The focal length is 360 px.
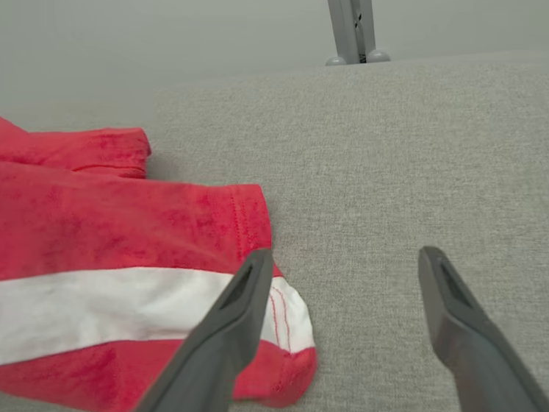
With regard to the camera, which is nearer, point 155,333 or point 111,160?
point 155,333

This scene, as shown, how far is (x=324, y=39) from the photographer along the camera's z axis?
1.927 ft

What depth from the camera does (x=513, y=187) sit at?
0.185 metres

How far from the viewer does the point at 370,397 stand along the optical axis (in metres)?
0.143

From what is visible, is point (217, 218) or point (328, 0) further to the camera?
point (328, 0)

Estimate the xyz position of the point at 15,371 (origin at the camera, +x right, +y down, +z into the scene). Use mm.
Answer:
(-95, 61, 150)

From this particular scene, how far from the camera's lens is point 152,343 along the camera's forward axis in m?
0.163

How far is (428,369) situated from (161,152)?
23.9 cm

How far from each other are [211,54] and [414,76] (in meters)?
0.458

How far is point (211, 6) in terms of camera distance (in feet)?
1.921

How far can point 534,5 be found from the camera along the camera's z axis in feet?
1.507

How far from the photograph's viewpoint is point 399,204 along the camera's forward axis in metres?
0.198

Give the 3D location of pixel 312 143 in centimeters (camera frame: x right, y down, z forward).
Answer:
(2.7, -4.5, 25.5)

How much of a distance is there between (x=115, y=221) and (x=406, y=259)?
0.133 m

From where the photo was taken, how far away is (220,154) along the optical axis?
0.898 feet

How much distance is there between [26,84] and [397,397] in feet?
2.983

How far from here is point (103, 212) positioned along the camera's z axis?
16.4 cm

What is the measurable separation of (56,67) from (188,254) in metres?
0.746

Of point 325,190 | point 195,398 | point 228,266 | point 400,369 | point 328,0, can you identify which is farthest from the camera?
point 328,0

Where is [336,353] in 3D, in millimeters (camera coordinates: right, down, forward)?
(27, 64, 158)

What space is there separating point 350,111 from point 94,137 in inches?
6.75

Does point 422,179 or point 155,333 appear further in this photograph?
point 422,179

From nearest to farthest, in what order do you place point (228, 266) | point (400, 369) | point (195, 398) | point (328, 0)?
1. point (195, 398)
2. point (400, 369)
3. point (228, 266)
4. point (328, 0)
